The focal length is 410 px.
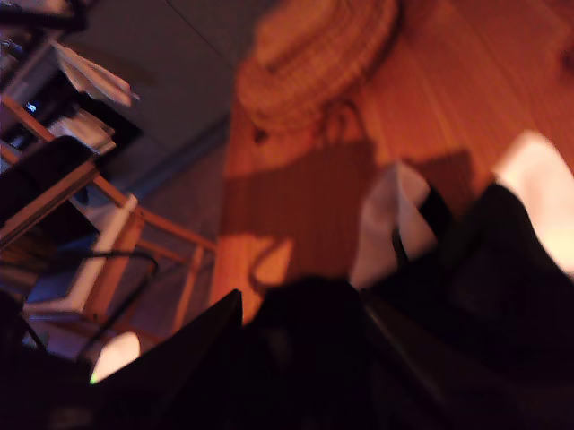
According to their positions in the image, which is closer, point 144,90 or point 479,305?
point 479,305

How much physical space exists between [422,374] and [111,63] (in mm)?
2188

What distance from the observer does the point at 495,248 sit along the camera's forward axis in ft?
0.705

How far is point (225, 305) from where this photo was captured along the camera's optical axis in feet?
0.377

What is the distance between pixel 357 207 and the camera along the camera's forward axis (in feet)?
0.981

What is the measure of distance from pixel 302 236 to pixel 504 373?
170mm

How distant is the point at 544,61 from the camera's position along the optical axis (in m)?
0.265

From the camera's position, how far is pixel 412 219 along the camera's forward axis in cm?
23.5

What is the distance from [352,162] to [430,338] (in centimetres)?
24.2

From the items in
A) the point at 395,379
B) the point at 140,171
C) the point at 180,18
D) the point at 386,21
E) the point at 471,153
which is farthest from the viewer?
the point at 140,171

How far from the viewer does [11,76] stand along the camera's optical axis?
2137 mm

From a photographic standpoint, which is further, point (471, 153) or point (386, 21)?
point (386, 21)

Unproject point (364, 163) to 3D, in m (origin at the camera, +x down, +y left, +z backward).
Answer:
(-0.040, -0.056, -0.319)

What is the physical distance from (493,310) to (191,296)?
5.080ft

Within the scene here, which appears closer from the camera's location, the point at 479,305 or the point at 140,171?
the point at 479,305

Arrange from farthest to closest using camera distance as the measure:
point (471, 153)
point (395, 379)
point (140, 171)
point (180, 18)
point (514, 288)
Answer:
point (140, 171), point (180, 18), point (471, 153), point (514, 288), point (395, 379)

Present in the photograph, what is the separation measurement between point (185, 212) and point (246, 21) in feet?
3.285

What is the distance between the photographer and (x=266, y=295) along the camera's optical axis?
30.2 cm

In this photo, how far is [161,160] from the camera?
244.5cm

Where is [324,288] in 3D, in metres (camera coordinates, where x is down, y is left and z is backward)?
(0.048, -0.021, -0.268)

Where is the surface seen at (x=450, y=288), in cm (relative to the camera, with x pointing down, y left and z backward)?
(4.0, -8.5, -21.9)

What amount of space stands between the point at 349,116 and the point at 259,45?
0.481 feet

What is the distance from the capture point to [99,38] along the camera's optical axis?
1834 mm
